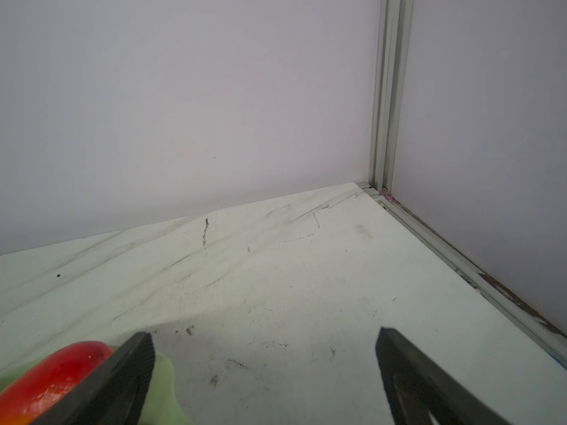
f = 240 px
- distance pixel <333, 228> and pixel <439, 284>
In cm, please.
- 13.6 centimeters
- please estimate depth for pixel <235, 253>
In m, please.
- 0.330 meters
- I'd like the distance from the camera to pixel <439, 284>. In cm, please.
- 26.2 centimeters
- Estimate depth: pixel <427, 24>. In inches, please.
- 13.1 inches
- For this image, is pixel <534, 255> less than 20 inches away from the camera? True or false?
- true
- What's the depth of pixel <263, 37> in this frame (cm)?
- 34.5 centimeters
